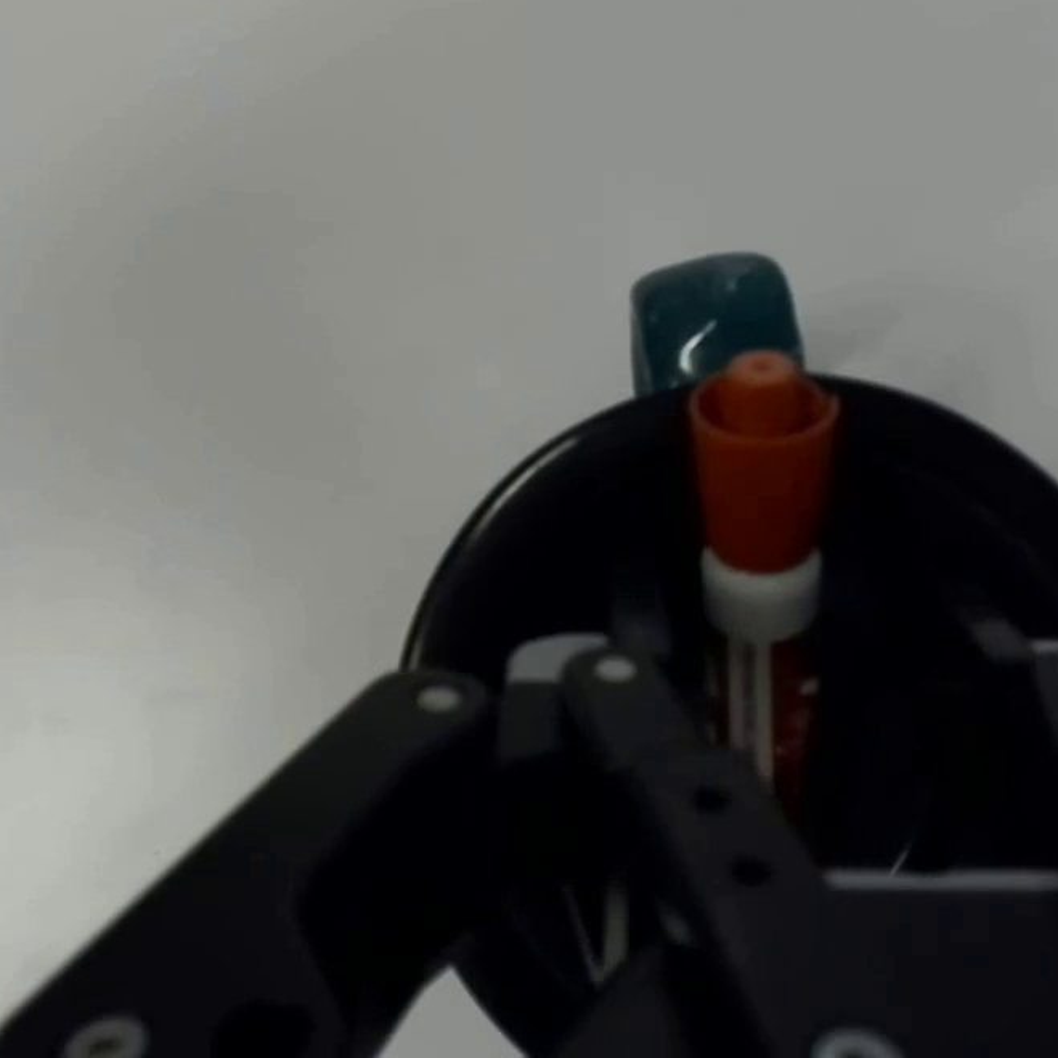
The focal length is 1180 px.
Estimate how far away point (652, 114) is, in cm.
27.7
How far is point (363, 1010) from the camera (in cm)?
10.0
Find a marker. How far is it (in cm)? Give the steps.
Pixel: (763, 413)
Edges: (702, 571), (818, 581)
Size in pixels = √((818 - 702)² + (581 - 571)²) = 116 px
True size ≈ 1.6 cm
Depth = focal length × true size / size in pixels = 1180 × 1.6 / 116 = 16.3 cm
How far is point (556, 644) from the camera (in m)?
0.147
